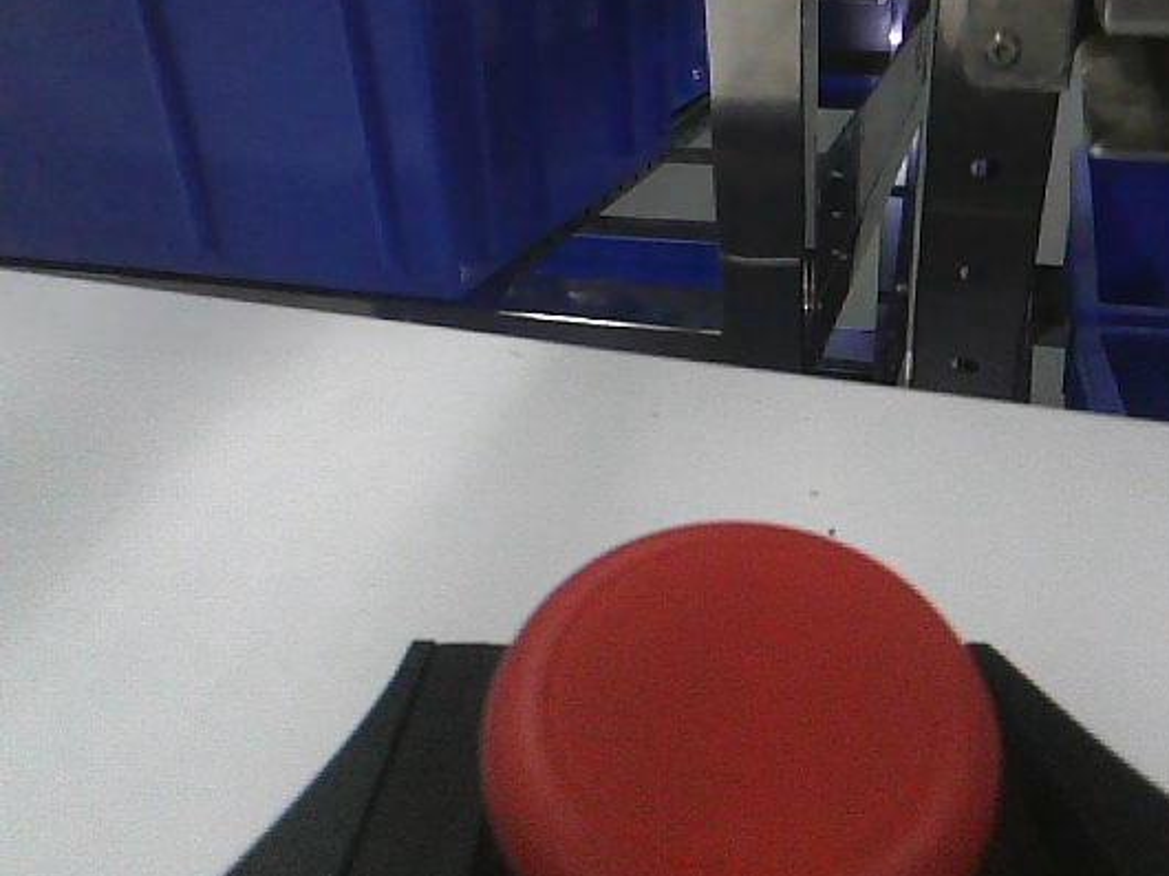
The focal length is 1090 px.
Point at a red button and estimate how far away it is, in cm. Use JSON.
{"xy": [742, 742], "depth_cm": 8.0}
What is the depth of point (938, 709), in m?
0.083
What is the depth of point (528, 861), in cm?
7.4
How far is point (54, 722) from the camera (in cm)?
25.8
